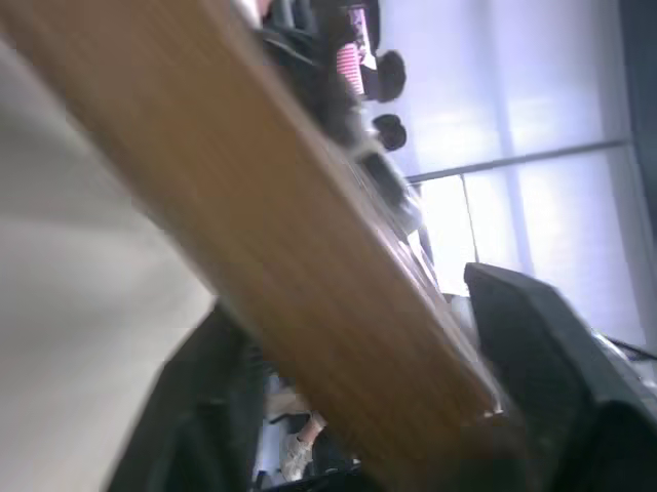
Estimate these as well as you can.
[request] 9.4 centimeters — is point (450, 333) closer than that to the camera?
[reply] yes
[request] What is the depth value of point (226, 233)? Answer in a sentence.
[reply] Point (226, 233) is at a depth of 6.0 centimeters.
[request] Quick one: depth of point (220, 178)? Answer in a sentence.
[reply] Measured from the camera, point (220, 178) is 6.0 centimeters away.
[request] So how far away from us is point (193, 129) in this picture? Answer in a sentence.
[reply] By my estimate, point (193, 129) is 5.9 centimeters from the camera.
